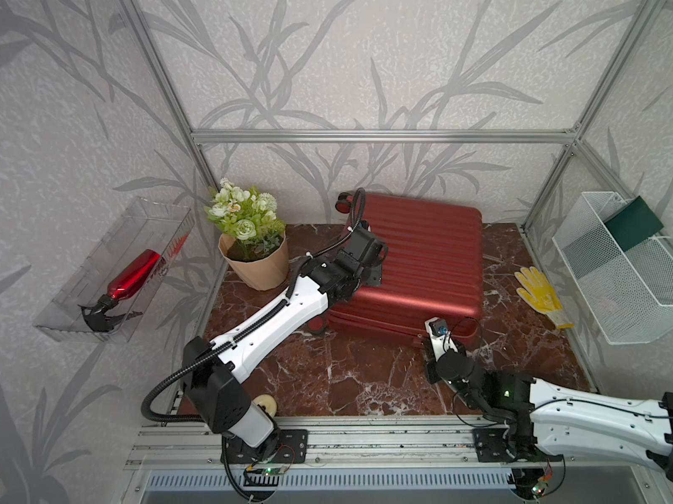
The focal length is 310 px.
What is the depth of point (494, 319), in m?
0.976
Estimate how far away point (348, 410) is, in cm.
80.7
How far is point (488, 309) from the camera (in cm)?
100.0
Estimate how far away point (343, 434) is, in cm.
77.9
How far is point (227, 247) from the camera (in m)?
0.991
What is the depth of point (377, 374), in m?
0.867
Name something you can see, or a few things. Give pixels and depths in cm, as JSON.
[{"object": "beige slotted plastic scoop", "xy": [490, 245], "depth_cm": 117.8}]
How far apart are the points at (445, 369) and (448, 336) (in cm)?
8.6
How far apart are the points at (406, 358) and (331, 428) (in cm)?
27.2
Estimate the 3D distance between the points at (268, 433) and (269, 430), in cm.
0.6
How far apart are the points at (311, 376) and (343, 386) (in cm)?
9.1
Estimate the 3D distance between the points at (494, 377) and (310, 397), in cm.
47.9
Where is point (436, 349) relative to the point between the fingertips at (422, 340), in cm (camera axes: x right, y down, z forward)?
1.1, -1.0, -10.6
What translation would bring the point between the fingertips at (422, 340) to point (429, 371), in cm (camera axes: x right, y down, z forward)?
-0.5, 3.9, -10.2
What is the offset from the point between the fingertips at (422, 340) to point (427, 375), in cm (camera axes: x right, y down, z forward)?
-0.9, 4.8, -10.0
